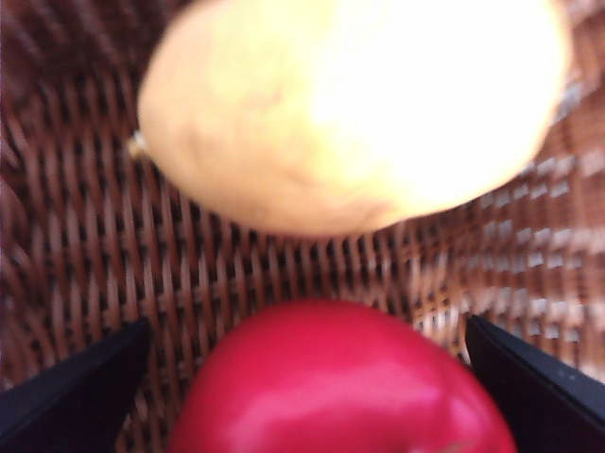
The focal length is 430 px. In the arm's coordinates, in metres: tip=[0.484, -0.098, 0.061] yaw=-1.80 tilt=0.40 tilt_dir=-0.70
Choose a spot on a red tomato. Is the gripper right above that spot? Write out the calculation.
Red tomato: pixel (316, 377)
Going straight down, the gripper lands at: (312, 329)
Offset right in the picture ≈ -0.007 m
Offset up in the picture ≈ 0.001 m
Picture right, in the arm's axes = (cos(yaw), sin(yaw)) = (cos(-1.80), sin(-1.80)) = (-0.227, -0.974)
Picture up, in the arm's axes = (-sin(yaw), cos(yaw)) = (0.974, -0.227)
Move = offset right × picture right + offset up × picture up = -0.007 × (-0.227, -0.974) + 0.001 × (0.974, -0.227) = (0.003, 0.007) m
New position = tip + move = (0.484, -0.098) + (0.003, 0.007) = (0.487, -0.091) m
Length of the move = √(0.003² + 0.007²) = 0.008 m
Lined up (within 0.02 m)? 0.008 < 0.02, so yes
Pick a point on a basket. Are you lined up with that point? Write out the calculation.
Basket: pixel (106, 247)
Going straight down, the gripper lands at: (312, 329)
Offset right in the picture ≈ -0.060 m
Offset up in the picture ≈ 0.024 m
Picture right, in the arm's axes = (cos(yaw), sin(yaw)) = (cos(-1.80), sin(-1.80)) = (-0.227, -0.974)
Picture up, in the arm's axes = (-sin(yaw), cos(yaw)) = (0.974, -0.227)
Move = offset right × picture right + offset up × picture up = -0.060 × (-0.227, -0.974) + 0.024 × (0.974, -0.227) = (0.037, 0.053) m
New position = tip + move = (0.484, -0.098) + (0.037, 0.053) = (0.521, -0.045) m
Length of the move = √(0.037² + 0.053²) = 0.065 m
Lined up (within 0.02 m)? 0.065 ≥ 0.02, so no
